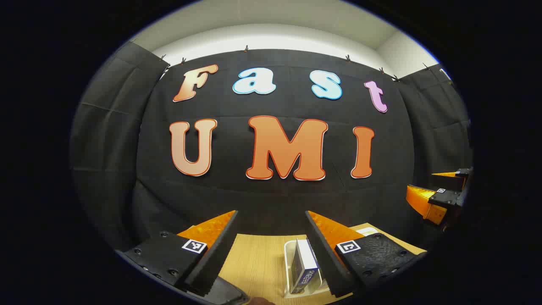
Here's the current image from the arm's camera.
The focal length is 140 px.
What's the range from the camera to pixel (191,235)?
Its depth is about 75 mm.
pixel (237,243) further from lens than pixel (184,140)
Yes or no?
no
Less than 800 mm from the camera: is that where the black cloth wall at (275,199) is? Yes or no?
yes
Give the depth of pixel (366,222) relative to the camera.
The camera is 643 mm from pixel (366,222).
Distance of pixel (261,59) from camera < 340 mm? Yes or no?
no
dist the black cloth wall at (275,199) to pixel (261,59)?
They're about 929 mm apart.
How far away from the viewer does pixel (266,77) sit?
Around 638 mm.
